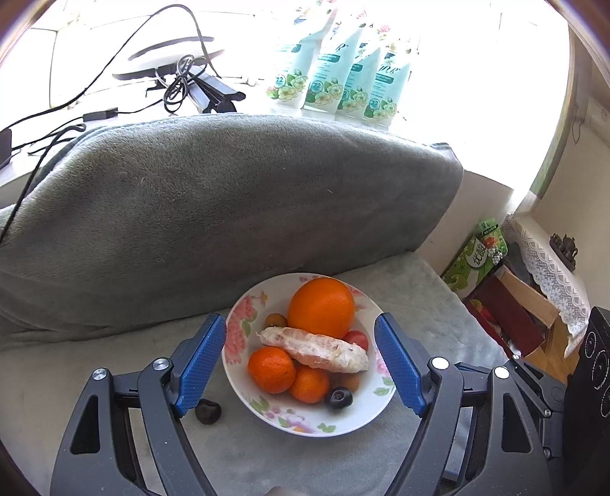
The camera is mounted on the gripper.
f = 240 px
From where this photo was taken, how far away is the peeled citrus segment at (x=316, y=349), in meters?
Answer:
Close to 0.178 m.
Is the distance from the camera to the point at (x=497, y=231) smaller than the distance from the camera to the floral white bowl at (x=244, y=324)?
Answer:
Nope
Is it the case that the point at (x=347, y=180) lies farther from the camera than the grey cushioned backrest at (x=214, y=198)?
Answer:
Yep
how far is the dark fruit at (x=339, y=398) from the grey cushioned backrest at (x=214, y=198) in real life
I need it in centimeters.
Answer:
I get 18.3 cm.
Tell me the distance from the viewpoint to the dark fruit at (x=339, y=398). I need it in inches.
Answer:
The dark fruit at (x=339, y=398) sits about 6.6 in away.
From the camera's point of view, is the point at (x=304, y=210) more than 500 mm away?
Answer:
Nope
